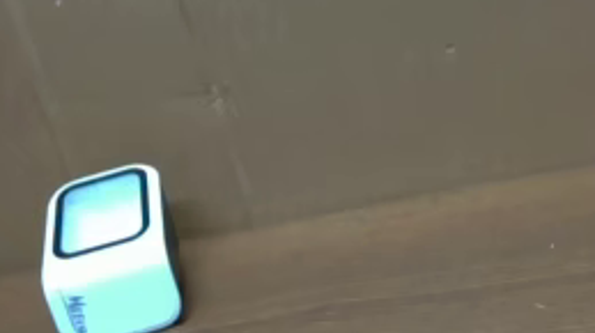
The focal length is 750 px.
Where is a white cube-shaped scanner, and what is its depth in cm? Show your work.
Position in the image: (109, 267)
Edge pixels: (41, 274), (175, 240)
Apparent size = sqrt((175 - 41)**2 + (274 - 240)**2) = 138 px
Physical size ~ 9.6 cm
Depth = focal length * physical size / apparent size = 750 * 9.6 / 138 = 52.2 cm
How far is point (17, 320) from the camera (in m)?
0.612
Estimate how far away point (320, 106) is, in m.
0.617
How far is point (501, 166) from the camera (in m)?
0.623
